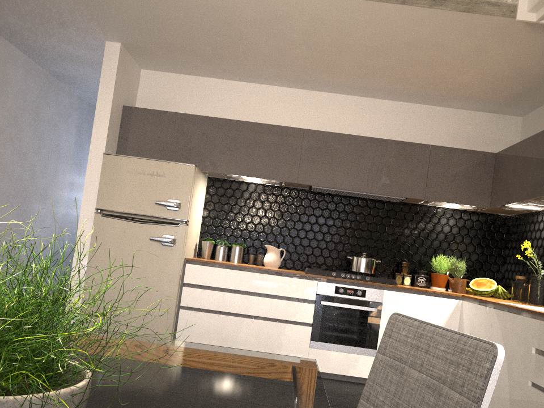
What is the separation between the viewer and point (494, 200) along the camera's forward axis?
181 inches

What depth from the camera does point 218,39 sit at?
14.0ft

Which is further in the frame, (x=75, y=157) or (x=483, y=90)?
(x=75, y=157)

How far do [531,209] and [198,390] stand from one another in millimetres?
4117

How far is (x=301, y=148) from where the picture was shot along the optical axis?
16.8ft

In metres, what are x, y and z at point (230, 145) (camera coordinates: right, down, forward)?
(-0.39, -0.55, 4.79)

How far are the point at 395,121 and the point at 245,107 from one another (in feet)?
5.01

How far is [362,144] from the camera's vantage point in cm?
476

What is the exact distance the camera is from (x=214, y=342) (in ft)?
14.3

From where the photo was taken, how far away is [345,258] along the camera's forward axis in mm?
4995

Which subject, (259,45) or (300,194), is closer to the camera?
(259,45)

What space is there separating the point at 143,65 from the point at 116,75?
0.59 m

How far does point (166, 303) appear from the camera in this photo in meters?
4.31

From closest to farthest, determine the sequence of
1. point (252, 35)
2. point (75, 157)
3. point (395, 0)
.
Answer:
point (395, 0) < point (252, 35) < point (75, 157)

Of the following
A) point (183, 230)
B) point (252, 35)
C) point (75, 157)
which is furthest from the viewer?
point (75, 157)

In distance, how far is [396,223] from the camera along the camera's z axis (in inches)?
198

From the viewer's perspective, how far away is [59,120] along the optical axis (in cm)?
621

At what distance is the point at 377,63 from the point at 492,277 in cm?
240

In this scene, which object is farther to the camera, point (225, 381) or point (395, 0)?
point (395, 0)

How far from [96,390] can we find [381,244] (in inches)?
169

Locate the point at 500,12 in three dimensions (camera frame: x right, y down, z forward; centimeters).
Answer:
(144, -120, 323)

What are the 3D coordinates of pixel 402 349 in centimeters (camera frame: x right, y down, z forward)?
(31, 35, 117)

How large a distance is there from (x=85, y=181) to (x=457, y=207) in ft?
11.5
